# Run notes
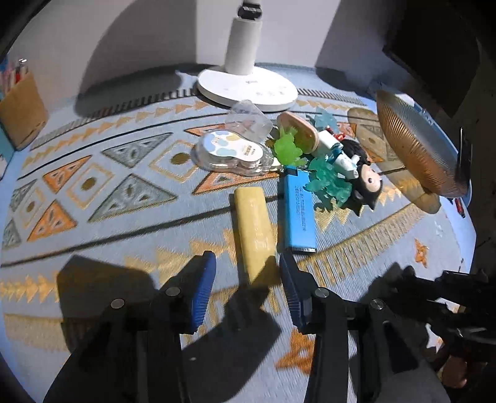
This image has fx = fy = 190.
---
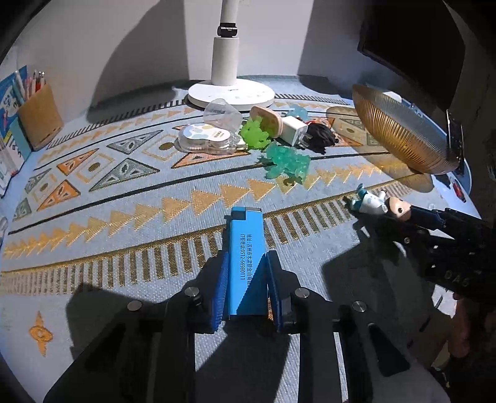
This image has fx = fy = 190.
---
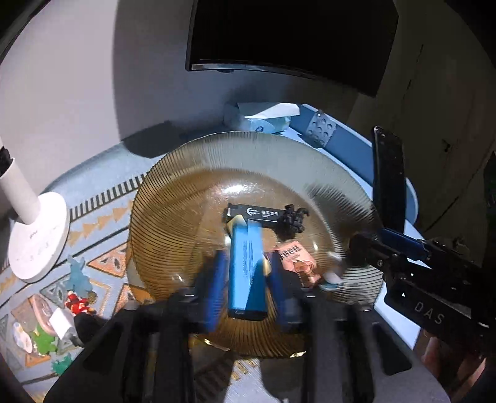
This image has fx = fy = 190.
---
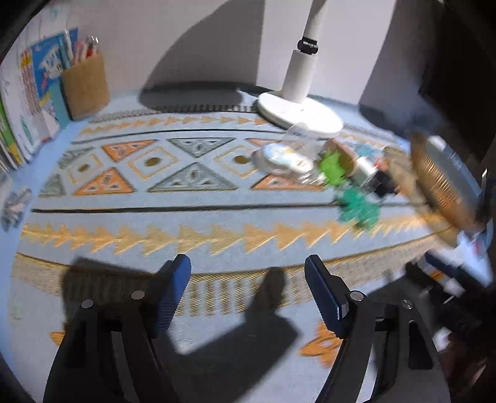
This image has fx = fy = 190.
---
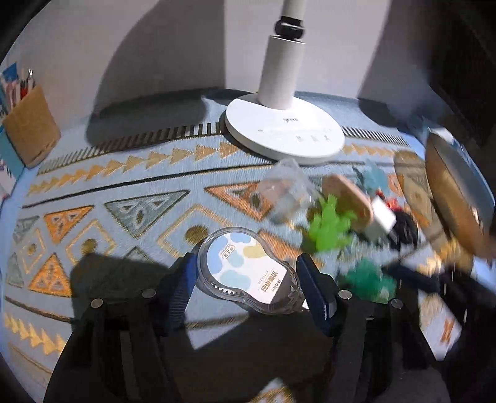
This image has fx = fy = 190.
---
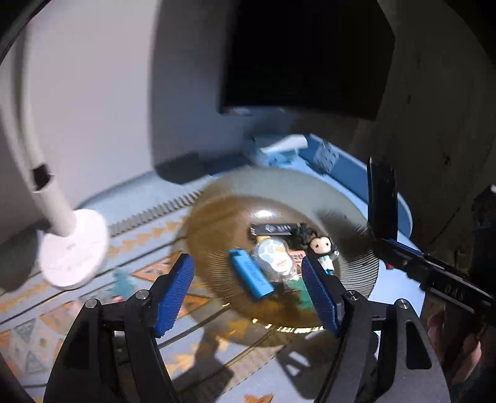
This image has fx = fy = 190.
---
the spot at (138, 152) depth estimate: 315 millimetres
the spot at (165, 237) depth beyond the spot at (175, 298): 196 millimetres
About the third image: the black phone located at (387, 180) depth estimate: 206 millimetres
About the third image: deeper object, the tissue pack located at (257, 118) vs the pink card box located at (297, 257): The tissue pack
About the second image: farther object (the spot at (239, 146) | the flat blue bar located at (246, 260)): The spot at (239, 146)
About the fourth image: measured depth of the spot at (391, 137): 367 millimetres
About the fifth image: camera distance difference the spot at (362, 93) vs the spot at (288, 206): 148 millimetres
